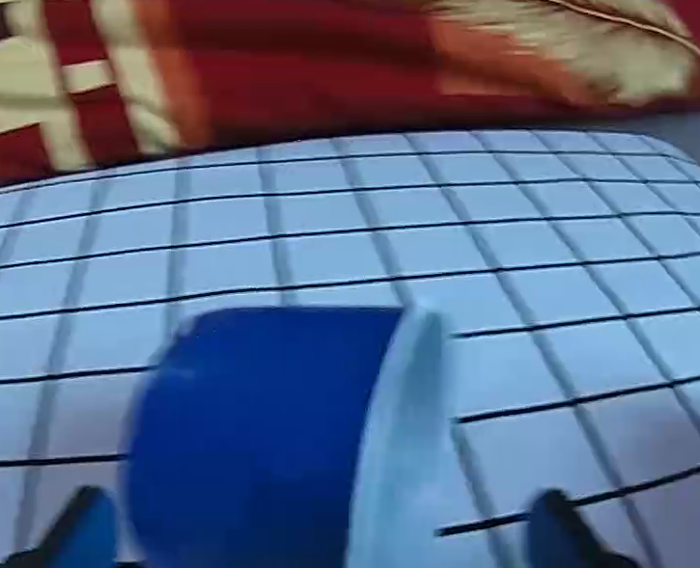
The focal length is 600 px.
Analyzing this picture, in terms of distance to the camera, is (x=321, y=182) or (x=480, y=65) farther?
(x=480, y=65)

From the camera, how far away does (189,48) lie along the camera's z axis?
353 mm

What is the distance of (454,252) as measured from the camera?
26.7cm

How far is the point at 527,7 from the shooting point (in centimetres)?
40.7

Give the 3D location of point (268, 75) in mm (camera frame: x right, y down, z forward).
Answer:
(-51, -136, 366)

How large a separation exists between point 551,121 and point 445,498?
33.0 cm

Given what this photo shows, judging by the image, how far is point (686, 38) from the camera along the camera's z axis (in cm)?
43.4

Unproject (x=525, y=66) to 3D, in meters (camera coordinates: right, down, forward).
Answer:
(0.127, -0.158, 0.392)

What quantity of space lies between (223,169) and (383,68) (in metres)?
0.132

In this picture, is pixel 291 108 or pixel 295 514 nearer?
pixel 295 514

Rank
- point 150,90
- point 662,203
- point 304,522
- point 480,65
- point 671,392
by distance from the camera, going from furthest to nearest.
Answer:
point 480,65, point 150,90, point 662,203, point 671,392, point 304,522

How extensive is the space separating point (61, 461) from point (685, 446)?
21.4 centimetres

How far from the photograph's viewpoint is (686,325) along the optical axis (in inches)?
9.06

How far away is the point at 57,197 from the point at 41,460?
187mm

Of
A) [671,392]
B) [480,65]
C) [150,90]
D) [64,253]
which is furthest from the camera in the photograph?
[480,65]

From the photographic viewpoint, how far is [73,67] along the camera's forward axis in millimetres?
336

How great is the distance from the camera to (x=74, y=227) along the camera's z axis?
11.10 inches

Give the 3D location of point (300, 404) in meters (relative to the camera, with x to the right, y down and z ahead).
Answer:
(-0.008, 0.019, 0.094)

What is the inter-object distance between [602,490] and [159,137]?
32.0 centimetres

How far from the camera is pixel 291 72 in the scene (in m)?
0.368

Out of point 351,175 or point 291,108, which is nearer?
point 351,175

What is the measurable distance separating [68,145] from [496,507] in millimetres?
332

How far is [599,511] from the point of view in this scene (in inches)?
6.28
